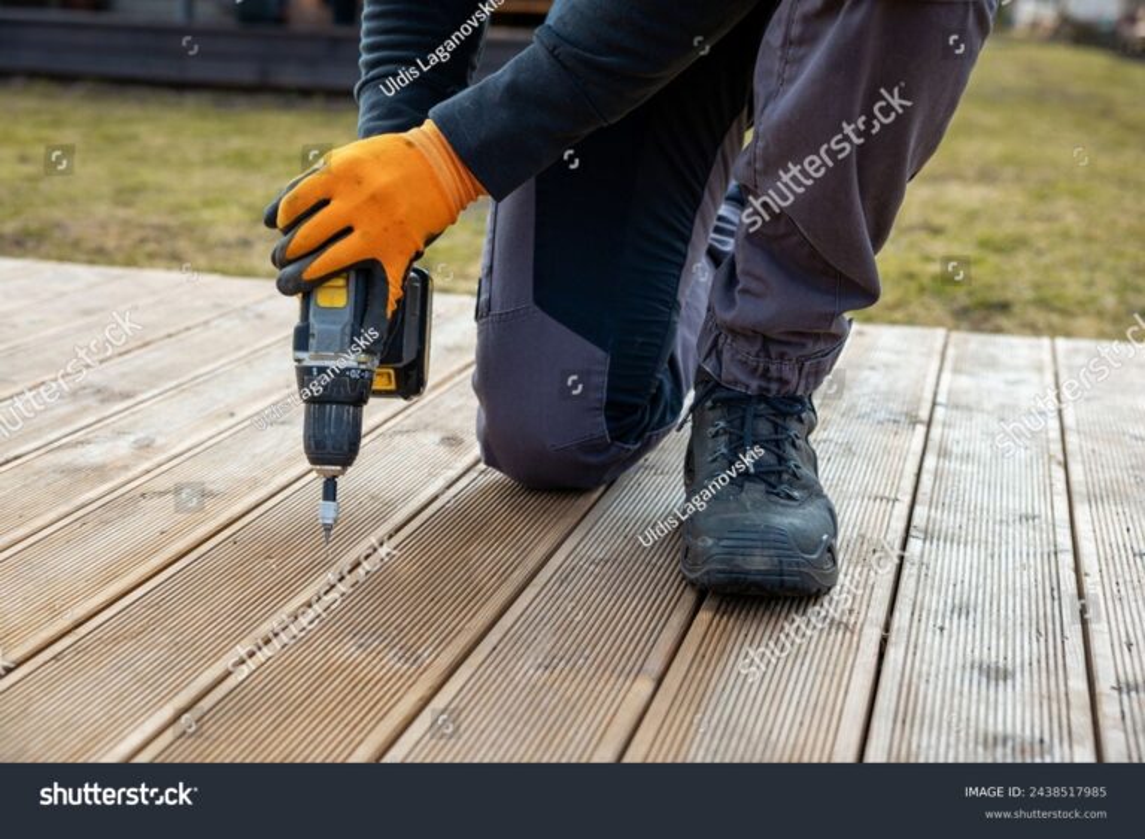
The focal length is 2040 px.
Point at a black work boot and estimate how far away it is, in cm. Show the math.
Position in the image: (755, 495)
Endpoints: (737, 391), (773, 593)
Apparent span = √((773 - 737)² + (593 - 391)²) = 205 px
Actual span ≈ 17.3 cm
Distance = focal length · actual span / apparent span = 2040 · 17.3 / 205 = 172.2 cm
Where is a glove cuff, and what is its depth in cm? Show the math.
Position in the image: (446, 167)
Endpoints: (421, 125), (470, 203)
Apparent span = √((470 - 421)² + (203 - 125)²) = 92 px
Actual span ≈ 7.5 cm
Distance = focal length · actual span / apparent span = 2040 · 7.5 / 92 = 166.3 cm
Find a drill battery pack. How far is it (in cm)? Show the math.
Position in the image: (407, 343)
Endpoints: (395, 395), (424, 271)
Apparent span = √((424 - 395)² + (395 - 271)²) = 127 px
Actual span ≈ 11.1 cm
Distance = focal length · actual span / apparent span = 2040 · 11.1 / 127 = 178.3 cm
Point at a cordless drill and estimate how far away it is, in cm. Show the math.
Position in the image: (357, 365)
Endpoints: (327, 544), (383, 273)
Apparent span = √((383 - 327)² + (544 - 273)²) = 277 px
Actual span ≈ 22.6 cm
Distance = focal length · actual span / apparent span = 2040 · 22.6 / 277 = 166.4 cm
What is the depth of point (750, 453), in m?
1.731
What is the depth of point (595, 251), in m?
1.898
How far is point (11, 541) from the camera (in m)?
1.749
